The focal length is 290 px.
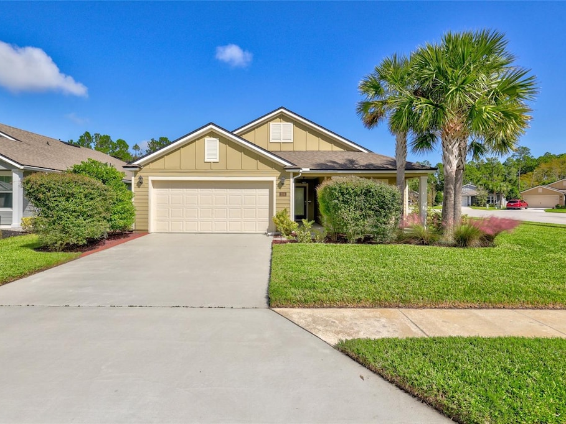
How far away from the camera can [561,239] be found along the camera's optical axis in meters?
9.25

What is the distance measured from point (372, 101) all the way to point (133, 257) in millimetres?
10680

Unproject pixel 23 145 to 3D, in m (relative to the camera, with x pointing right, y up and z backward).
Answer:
(-13.54, 3.46, -15.48)

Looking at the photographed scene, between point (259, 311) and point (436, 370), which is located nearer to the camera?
point (436, 370)

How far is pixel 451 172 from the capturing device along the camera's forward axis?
930 cm

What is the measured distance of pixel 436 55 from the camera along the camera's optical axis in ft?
29.3

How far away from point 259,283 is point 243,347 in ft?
7.82

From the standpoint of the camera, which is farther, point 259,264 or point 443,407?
point 259,264

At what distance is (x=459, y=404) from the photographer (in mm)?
2250

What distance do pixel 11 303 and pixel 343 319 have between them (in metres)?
5.21

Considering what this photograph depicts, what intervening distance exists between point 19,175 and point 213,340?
48.2 feet

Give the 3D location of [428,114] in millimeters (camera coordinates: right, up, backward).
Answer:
(4550, 3051, -8810)

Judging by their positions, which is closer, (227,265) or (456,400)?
(456,400)

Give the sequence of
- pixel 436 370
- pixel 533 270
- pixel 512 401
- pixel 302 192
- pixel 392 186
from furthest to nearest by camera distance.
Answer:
pixel 302 192, pixel 392 186, pixel 533 270, pixel 436 370, pixel 512 401

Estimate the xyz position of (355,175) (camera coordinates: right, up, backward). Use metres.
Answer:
(3.48, 1.76, -13.53)

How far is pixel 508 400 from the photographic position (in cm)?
223

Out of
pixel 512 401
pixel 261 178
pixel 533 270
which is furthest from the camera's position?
pixel 261 178

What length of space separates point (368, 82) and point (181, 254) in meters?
9.98

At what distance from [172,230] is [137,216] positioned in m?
1.54

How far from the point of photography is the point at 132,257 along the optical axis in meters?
7.94

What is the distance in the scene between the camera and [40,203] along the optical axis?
8075mm

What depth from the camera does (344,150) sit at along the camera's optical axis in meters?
16.5

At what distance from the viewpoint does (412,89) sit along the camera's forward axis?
10074 millimetres
